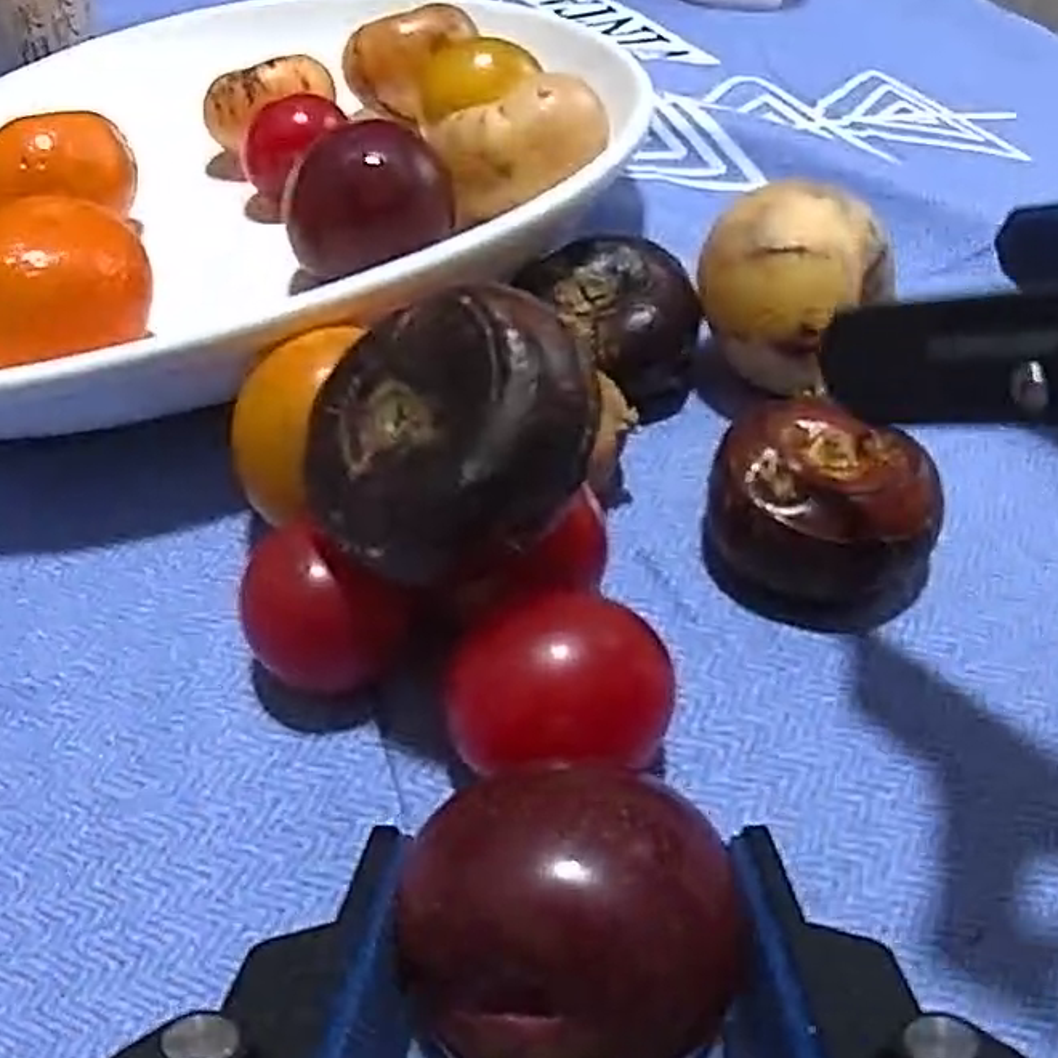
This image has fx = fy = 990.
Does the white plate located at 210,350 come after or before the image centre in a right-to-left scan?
After.
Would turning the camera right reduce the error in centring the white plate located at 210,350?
No.
